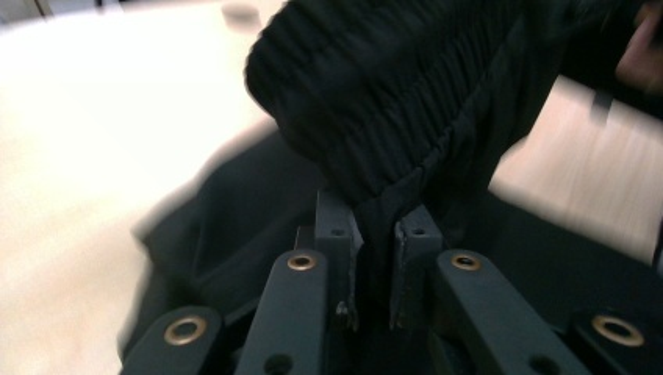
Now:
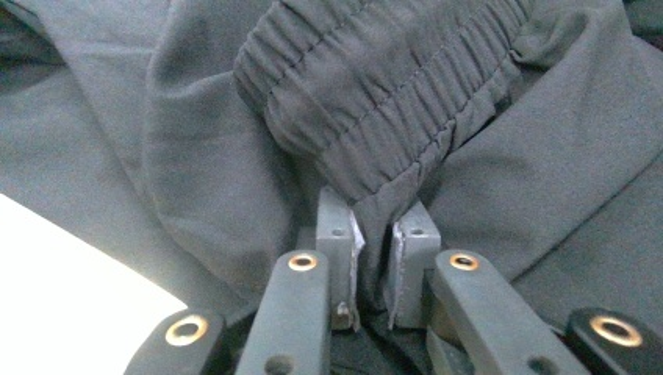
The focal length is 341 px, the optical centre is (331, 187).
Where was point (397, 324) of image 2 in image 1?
moved
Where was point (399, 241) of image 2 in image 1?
moved
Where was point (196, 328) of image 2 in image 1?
on the gripper
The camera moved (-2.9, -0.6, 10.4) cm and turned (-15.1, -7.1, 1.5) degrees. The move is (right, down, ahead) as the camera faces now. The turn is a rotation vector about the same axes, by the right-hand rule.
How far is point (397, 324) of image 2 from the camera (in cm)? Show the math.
Same point in image 1: it moved, so can't triangulate
Estimated depth ≈ 8.6 cm
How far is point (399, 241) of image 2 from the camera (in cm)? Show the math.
Same point in image 1: it moved, so can't triangulate
Estimated depth ≈ 8.4 cm
